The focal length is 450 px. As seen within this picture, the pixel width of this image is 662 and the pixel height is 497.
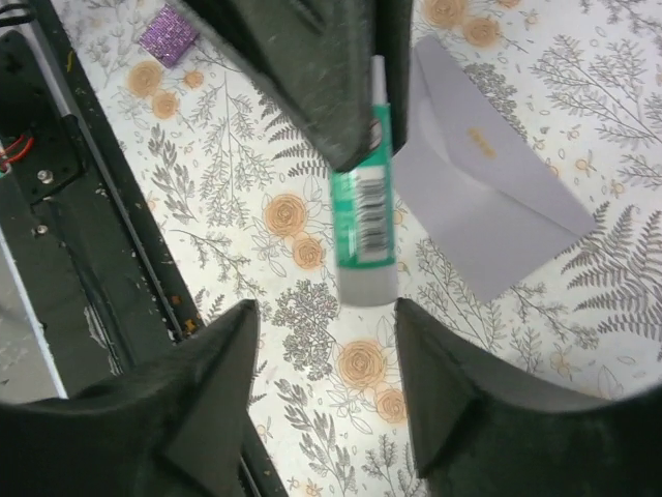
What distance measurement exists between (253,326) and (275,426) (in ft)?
0.913

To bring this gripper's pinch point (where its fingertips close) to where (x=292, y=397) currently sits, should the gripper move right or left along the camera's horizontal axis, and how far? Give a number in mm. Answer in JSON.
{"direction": "left", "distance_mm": 31}

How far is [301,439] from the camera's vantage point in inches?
14.69

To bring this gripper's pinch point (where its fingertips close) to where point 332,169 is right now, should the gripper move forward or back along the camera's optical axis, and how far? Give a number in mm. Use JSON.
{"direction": "back", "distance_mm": 22}

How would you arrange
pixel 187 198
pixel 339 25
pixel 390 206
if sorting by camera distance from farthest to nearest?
pixel 187 198 > pixel 390 206 > pixel 339 25

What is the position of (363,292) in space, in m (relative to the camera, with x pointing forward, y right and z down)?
(0.135, 0.010, 0.013)

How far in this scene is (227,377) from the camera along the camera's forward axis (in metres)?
0.101

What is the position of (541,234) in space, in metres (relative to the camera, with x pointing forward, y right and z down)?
(0.362, 0.170, -0.011)

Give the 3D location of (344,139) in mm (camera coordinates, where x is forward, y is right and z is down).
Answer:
(122, 4, -30)

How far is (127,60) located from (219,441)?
48.1 centimetres

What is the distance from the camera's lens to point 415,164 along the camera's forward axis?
0.390 meters

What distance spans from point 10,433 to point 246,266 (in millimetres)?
371

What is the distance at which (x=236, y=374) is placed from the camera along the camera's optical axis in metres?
0.113

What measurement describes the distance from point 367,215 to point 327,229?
0.267m

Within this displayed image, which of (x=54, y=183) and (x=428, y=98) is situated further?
(x=54, y=183)

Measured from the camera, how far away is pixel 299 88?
12.4 centimetres

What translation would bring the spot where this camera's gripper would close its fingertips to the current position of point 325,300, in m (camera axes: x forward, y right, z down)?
(0.238, -0.003, 0.025)

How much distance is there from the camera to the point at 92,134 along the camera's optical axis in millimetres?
464

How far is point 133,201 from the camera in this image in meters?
0.443

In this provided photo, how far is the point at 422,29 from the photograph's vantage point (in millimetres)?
409

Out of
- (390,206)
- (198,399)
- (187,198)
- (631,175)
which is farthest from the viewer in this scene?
(187,198)

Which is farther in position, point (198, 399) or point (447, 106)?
point (447, 106)

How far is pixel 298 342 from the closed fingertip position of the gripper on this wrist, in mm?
246

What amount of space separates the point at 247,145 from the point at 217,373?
358mm

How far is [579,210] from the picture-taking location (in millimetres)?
359

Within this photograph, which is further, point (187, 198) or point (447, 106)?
point (187, 198)

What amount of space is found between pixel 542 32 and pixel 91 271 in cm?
46.9
